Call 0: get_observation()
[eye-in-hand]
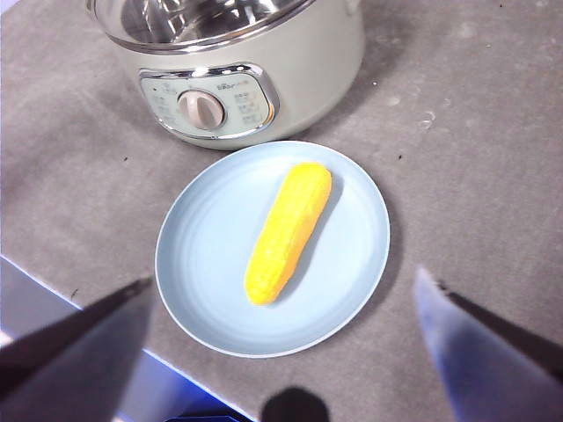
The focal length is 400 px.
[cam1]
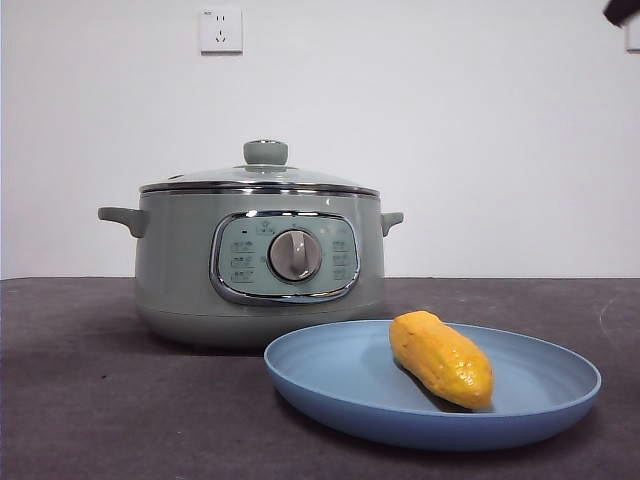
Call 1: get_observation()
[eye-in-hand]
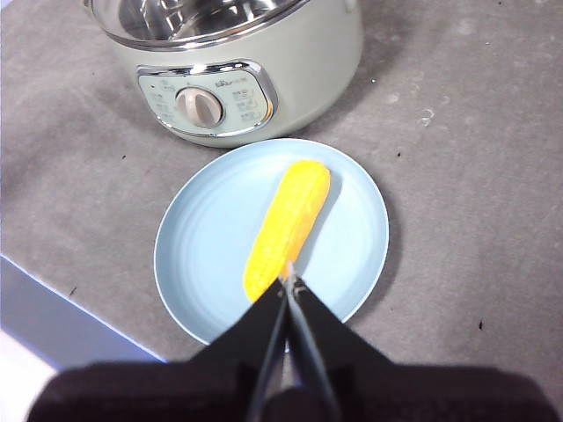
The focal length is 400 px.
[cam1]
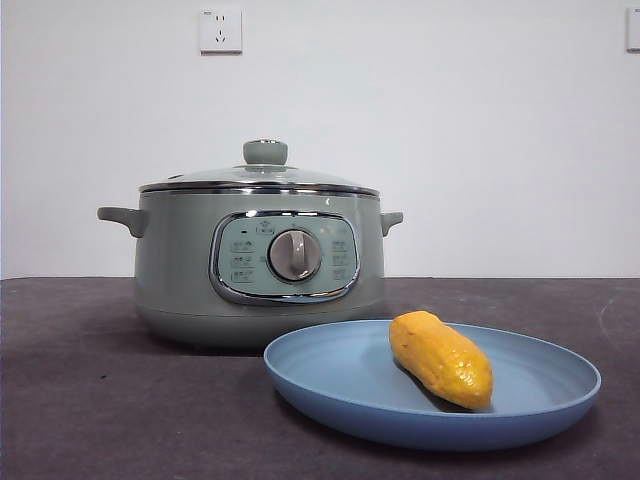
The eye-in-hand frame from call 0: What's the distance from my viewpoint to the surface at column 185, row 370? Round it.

About 31 cm.

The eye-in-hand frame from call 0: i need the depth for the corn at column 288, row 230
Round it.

About 31 cm.

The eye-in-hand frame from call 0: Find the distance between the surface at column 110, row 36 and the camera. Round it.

About 34 cm.

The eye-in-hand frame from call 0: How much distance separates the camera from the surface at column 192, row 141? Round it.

About 39 cm.

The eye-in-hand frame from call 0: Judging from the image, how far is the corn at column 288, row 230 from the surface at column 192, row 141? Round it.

About 15 cm.

